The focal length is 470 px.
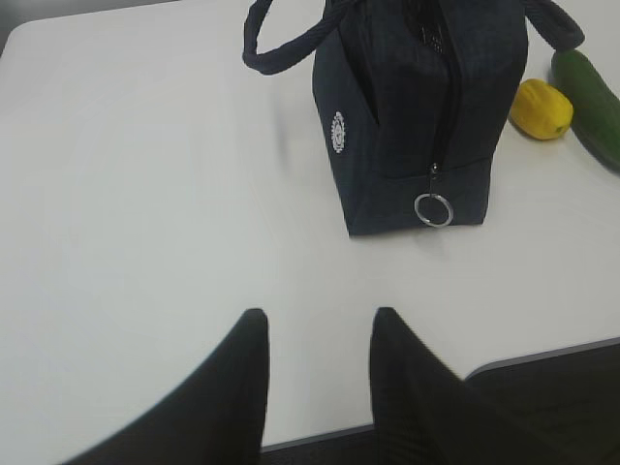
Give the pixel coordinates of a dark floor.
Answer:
(562, 408)

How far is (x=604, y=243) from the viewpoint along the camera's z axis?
0.41m

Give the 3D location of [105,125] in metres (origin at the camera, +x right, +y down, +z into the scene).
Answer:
(-0.218, -0.097, 0.499)

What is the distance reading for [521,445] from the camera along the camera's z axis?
0.217 feet

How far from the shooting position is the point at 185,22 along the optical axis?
617 mm

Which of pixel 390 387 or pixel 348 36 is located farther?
pixel 348 36

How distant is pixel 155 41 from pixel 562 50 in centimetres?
46.4

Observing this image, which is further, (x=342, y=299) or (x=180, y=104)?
(x=180, y=104)

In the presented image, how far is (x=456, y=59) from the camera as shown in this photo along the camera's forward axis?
26.9 cm

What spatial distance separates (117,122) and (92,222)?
13.1 centimetres

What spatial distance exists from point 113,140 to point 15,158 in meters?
0.09

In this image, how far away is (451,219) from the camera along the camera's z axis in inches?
14.98

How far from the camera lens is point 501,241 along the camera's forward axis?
15.90 inches

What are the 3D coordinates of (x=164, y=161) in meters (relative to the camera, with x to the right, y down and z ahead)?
(-0.147, -0.056, 0.466)

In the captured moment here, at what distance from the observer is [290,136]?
19.20 inches

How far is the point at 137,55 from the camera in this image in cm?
57.4

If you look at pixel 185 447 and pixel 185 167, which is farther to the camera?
pixel 185 167

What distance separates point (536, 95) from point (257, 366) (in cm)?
44.5
